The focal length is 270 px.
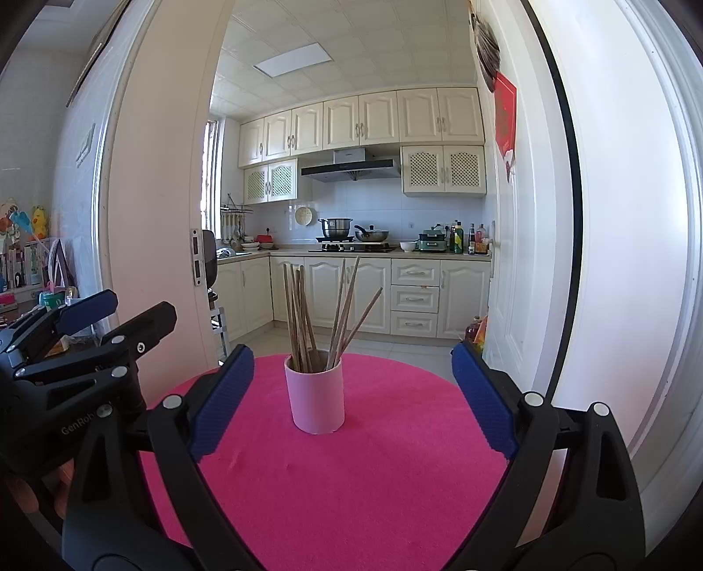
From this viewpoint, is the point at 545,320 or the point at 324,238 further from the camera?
the point at 324,238

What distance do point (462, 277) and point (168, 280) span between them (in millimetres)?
1965

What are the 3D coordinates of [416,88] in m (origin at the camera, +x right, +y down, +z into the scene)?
(0.570, -1.646, 2.004)

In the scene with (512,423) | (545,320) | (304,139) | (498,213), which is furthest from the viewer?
(304,139)

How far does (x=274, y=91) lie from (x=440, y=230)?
2.06 m

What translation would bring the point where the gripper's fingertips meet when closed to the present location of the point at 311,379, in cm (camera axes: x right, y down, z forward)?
(-5.4, 10.1, 19.2)

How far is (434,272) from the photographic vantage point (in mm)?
2086

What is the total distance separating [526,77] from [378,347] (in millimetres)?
2148

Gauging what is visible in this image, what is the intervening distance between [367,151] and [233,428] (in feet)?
8.12

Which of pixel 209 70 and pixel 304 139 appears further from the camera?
pixel 304 139

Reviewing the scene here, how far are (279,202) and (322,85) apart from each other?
1450 millimetres

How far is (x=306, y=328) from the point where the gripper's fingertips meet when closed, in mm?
280

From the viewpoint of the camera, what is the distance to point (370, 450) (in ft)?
0.98

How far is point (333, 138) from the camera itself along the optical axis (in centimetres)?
236.0

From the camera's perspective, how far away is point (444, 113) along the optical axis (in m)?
1.97

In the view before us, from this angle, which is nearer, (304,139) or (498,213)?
(498,213)

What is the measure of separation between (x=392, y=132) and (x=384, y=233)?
3.056ft

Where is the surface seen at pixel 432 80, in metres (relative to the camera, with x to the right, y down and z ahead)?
(0.686, -1.663, 1.876)

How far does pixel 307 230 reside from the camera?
9.756 ft

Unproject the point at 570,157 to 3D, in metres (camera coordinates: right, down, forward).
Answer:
(0.376, -0.195, 0.326)

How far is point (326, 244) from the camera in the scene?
8.451 ft

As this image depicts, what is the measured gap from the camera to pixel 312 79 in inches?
76.14

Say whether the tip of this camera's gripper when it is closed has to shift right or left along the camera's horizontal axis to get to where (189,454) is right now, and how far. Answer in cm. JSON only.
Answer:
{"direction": "left", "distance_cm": 4.4}

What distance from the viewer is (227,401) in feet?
0.26

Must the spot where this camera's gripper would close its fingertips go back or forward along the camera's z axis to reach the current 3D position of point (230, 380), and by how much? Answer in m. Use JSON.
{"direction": "back", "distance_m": 0.045}

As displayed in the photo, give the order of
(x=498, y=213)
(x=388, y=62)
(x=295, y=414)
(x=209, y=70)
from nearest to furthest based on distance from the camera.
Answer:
(x=295, y=414)
(x=209, y=70)
(x=498, y=213)
(x=388, y=62)

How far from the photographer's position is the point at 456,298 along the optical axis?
204.7 cm
